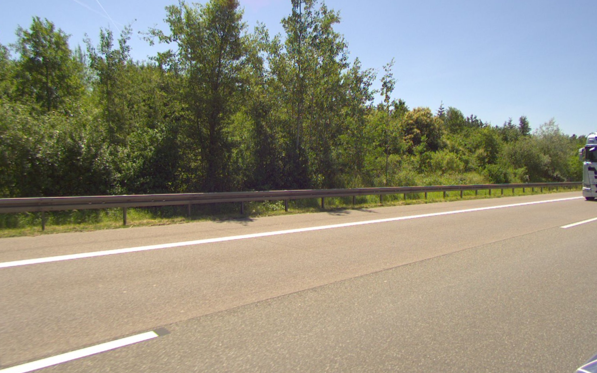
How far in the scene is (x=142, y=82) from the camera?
15.2 m

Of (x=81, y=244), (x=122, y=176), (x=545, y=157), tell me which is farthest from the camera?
(x=545, y=157)

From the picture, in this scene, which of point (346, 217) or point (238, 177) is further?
point (238, 177)

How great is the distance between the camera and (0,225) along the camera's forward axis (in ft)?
33.2

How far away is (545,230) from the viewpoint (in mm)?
10899

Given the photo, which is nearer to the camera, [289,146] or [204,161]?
[204,161]

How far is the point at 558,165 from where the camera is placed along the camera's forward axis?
46.3 metres

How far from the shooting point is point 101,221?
11.9 m

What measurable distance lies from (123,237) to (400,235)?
6296 millimetres

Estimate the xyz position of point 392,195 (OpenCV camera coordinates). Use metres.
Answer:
(5.13, 0.47, 22.65)

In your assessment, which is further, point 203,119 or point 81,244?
point 203,119

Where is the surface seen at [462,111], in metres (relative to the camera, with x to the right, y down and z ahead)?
(26.09, -11.51, 65.75)

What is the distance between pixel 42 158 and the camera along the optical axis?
37.2ft

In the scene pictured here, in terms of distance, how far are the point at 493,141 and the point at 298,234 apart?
51.7 meters

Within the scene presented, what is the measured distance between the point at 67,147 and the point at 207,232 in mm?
6121

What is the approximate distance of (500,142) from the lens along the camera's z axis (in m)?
52.0

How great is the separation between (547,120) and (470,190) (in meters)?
25.5

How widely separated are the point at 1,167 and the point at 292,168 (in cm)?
1146

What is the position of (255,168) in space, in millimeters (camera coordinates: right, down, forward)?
(-2039, -821, 18736)

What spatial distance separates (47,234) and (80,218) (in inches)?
116

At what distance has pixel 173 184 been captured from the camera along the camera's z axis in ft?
49.3

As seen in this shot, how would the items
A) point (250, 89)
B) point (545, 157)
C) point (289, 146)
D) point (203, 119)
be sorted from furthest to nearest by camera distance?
point (545, 157) > point (289, 146) > point (250, 89) > point (203, 119)

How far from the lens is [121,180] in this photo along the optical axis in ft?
46.2
